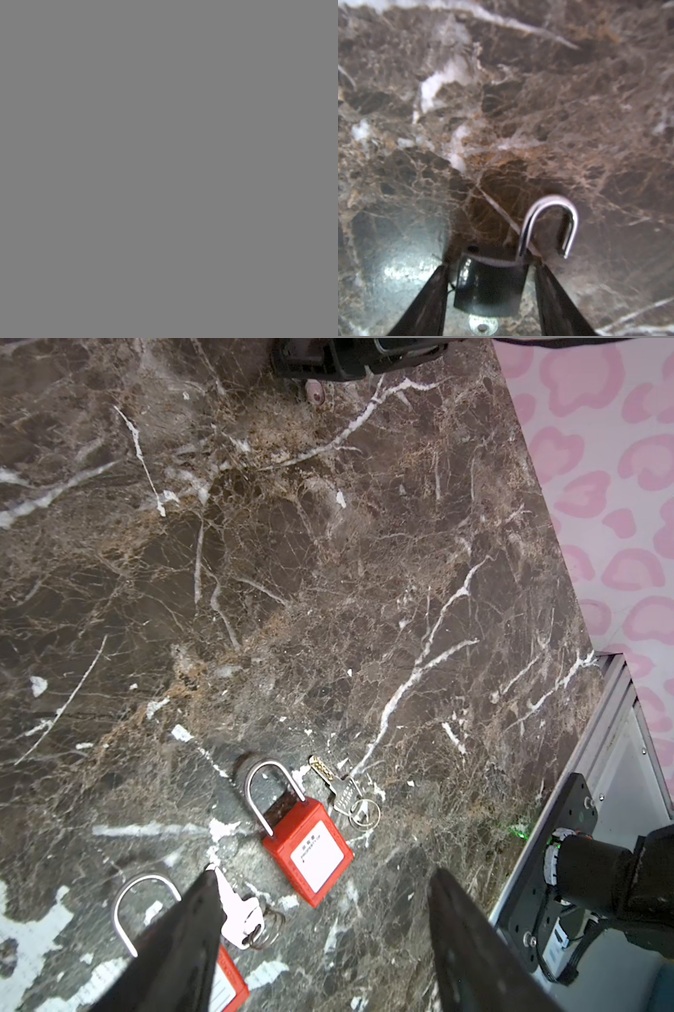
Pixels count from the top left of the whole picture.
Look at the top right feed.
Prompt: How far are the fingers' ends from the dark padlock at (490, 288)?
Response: The gap from the gripper tips to the dark padlock at (490, 288) is around 0.4in.

